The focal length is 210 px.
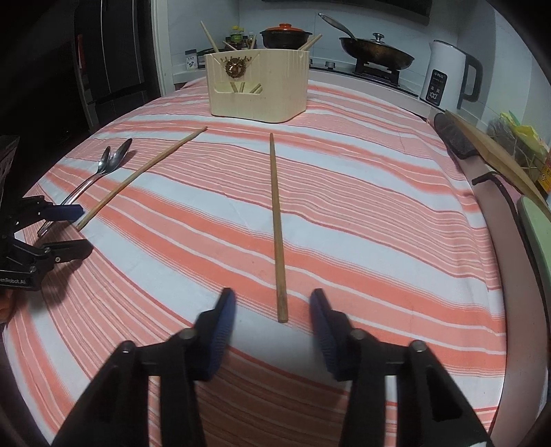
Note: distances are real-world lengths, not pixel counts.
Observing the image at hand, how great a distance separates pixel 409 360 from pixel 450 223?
174 millimetres

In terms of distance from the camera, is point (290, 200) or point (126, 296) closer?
point (126, 296)

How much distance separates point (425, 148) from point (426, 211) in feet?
0.615

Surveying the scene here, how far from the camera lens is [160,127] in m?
0.314

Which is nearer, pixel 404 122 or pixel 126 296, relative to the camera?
pixel 126 296

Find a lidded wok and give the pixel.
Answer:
(377, 51)

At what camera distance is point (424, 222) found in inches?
6.35

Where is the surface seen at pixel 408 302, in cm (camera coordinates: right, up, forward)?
(9.2, -4.4, 11.6)

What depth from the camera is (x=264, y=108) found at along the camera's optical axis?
0.926ft

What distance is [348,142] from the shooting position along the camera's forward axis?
255mm

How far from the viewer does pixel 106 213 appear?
171mm

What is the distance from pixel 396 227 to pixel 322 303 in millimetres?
106

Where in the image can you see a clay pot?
[285,35]

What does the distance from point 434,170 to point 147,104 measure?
0.772 metres

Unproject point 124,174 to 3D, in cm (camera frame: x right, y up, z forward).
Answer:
(-19.1, 8.2, 21.7)

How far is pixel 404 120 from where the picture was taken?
0.374 m

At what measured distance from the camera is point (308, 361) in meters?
0.099

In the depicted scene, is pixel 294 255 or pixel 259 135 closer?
pixel 294 255

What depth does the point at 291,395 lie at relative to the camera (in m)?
0.087
